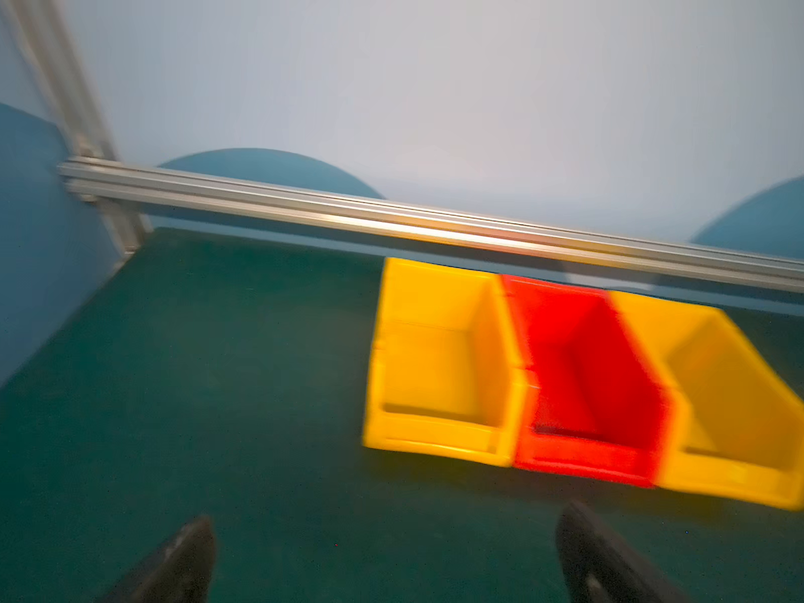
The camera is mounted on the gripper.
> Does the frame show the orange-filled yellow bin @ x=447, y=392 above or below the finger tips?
In the frame, the orange-filled yellow bin @ x=447, y=392 is above the finger tips.
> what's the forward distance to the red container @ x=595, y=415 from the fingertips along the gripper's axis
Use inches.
Estimated 7.6 in.
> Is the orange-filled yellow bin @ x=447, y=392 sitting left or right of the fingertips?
Right, as far as I can tell.
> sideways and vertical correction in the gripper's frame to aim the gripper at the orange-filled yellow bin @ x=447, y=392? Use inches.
The gripper should go 2.8 in to the right and 4.8 in down.
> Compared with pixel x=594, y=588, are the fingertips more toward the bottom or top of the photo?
The fingertips are nearer the top of the photo than pixel x=594, y=588.
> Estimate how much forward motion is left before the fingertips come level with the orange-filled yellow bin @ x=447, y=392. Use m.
The orange-filled yellow bin @ x=447, y=392: 0.214 m.
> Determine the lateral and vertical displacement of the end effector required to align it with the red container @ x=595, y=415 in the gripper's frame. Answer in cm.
Aligning the claw with the red container @ x=595, y=415 in the gripper's frame takes 21.3 cm to the right and 13.3 cm down.
